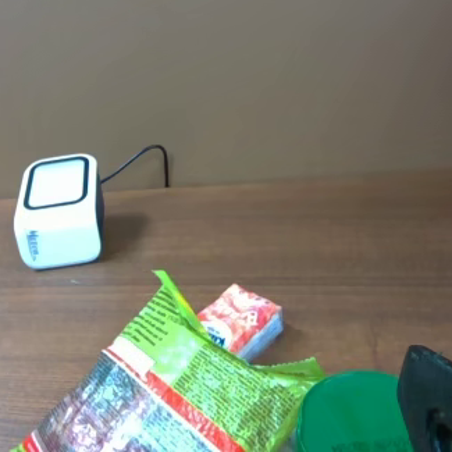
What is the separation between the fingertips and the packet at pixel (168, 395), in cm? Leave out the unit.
17.9
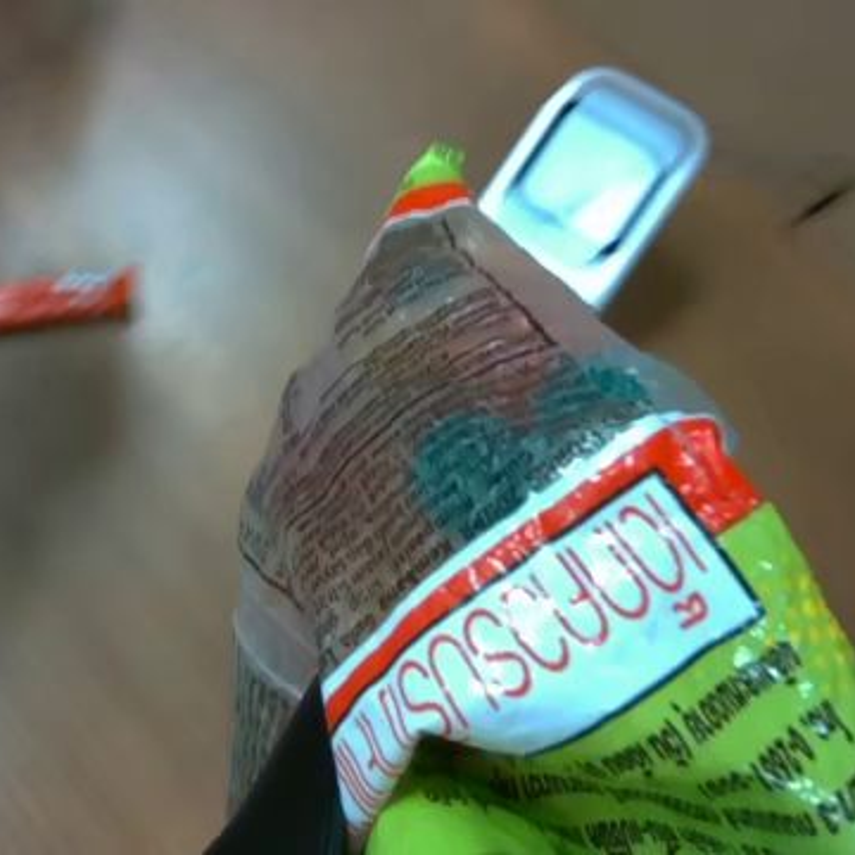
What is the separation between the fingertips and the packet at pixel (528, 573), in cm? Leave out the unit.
3.6
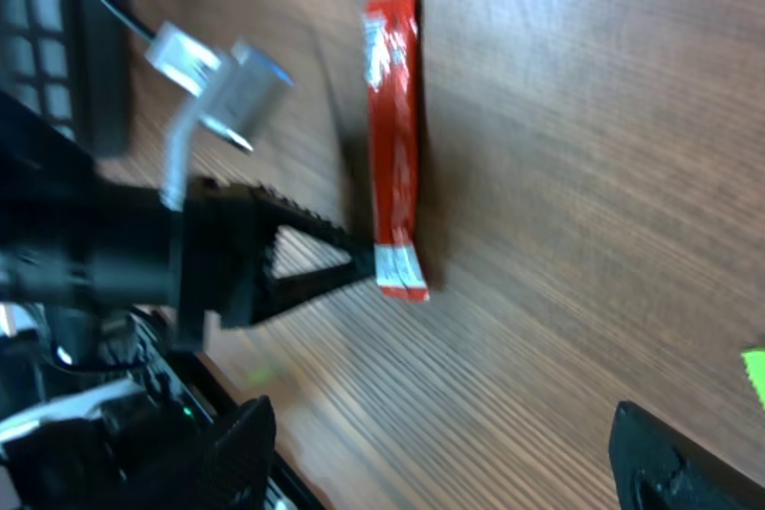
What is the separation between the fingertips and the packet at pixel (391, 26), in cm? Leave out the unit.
19.4
